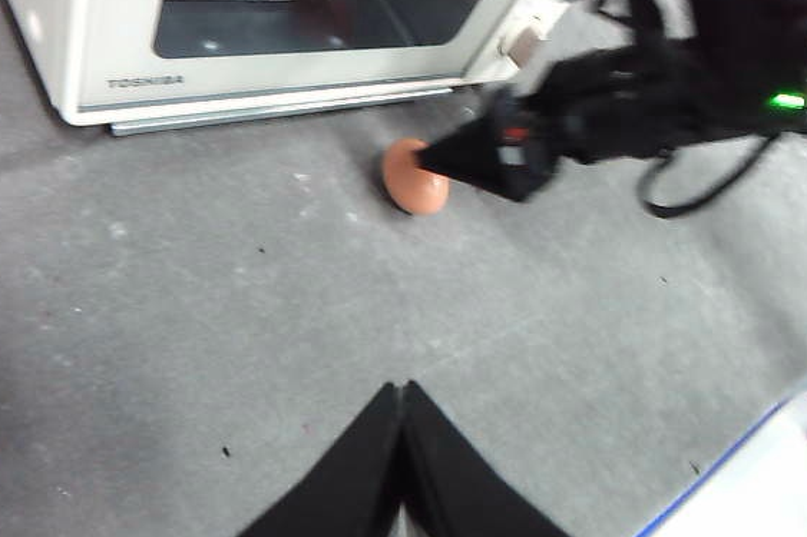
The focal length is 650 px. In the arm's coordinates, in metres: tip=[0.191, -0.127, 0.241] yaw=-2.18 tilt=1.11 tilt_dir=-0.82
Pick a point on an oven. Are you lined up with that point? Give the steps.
Oven: pixel (105, 13)
Going straight down, the gripper lands: below the picture
Offset right in the picture ~ -0.110 m
Offset up in the picture ~ 0.223 m
Picture right, in the arm's axes = (cos(yaw), sin(yaw)) = (cos(-2.18), sin(-2.18)) = (-0.572, -0.820)
Picture up, in the arm's axes = (-sin(yaw), cos(yaw)) = (0.820, -0.572)
Move = offset right * picture right + offset up * picture up = -0.110 * (-0.572, -0.820) + 0.223 * (0.820, -0.572) = (0.246, -0.037) m
Goal = tip + move = (0.191, -0.127) + (0.246, -0.037) = (0.437, -0.164) m
Length of the move = sqrt(0.246**2 + (-0.037)**2) = 0.249 m
Lined up (within 0.02 m)? 0.249 >= 0.02, so no
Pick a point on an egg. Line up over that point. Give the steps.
Egg: pixel (412, 179)
Going straight down, the gripper lands: below the picture
Offset right in the picture ~ 0.081 m
Offset up in the picture ~ 0.266 m
Picture right, in the arm's axes = (cos(yaw), sin(yaw)) = (cos(-2.18), sin(-2.18)) = (-0.572, -0.820)
Picture up, in the arm's axes = (-sin(yaw), cos(yaw)) = (0.820, -0.572)
Move = offset right * picture right + offset up * picture up = 0.081 * (-0.572, -0.820) + 0.266 * (0.820, -0.572) = (0.172, -0.219) m
Goal = tip + move = (0.191, -0.127) + (0.172, -0.219) = (0.363, -0.346) m
Length of the move = sqrt(0.172**2 + (-0.219)**2) = 0.278 m
Lined up before moving (within 0.02 m)? 0.278 >= 0.02, so no
